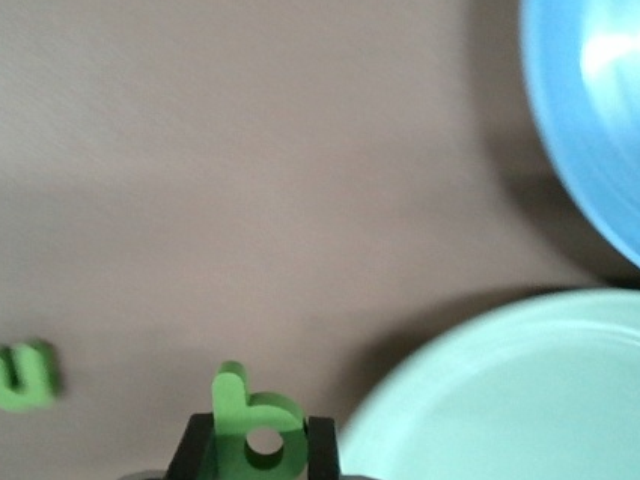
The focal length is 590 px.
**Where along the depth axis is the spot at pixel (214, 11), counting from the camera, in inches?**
The camera is 7.9 inches from the spot at pixel (214, 11).

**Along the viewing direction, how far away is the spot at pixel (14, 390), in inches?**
8.2 inches.

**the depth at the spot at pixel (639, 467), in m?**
It's roughly 0.232 meters from the lens.

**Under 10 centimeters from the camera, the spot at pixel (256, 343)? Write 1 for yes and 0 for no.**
0

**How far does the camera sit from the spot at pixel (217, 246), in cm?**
It's about 21.4 centimeters away.

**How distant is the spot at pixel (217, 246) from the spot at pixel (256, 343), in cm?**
Close to 4.0 centimeters.

